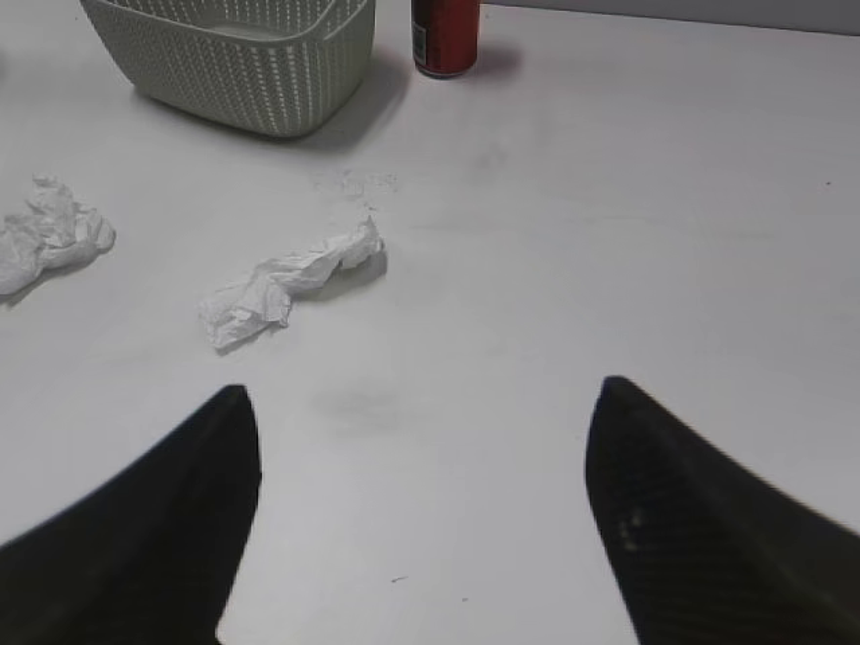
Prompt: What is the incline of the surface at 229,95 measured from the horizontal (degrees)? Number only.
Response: 88

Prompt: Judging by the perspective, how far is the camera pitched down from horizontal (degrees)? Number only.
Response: 53

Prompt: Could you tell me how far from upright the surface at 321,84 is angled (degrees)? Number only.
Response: 12

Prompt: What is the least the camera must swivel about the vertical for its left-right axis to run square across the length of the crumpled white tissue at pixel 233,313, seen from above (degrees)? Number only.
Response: 65

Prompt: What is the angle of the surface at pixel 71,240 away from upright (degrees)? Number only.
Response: 67

